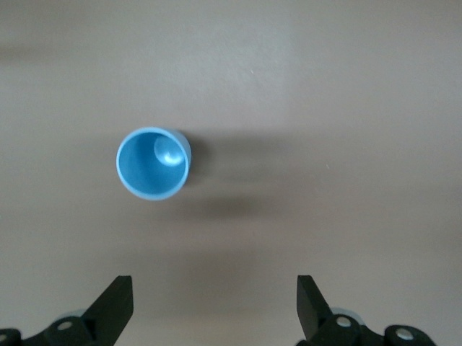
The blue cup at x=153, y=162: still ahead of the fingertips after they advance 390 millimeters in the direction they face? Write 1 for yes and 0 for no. 0
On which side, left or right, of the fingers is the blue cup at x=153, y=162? To center on the blue cup at x=153, y=162, the arm must translate left.
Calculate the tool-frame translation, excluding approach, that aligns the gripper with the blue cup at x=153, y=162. Aligning the claw with the blue cup at x=153, y=162 in the gripper's own frame takes 107 millimeters left and 60 millimeters up.
